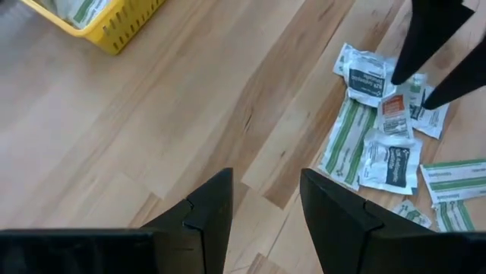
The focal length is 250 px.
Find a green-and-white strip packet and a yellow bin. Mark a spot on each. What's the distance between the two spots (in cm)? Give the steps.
Green-and-white strip packet: at (454, 179), depth ≈ 22.7 cm
Yellow bin: at (110, 30), depth ≈ 18.9 cm
Gap across the image ≈ 32.4 cm
Depth gap = 22.7 − 18.9 = 3.8 cm
Distance = √(gap across the image² + depth gap²) = √(32.4² + 3.8²) = 32.6 cm
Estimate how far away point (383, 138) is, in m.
0.23
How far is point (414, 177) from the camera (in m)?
0.22
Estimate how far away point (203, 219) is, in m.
0.06
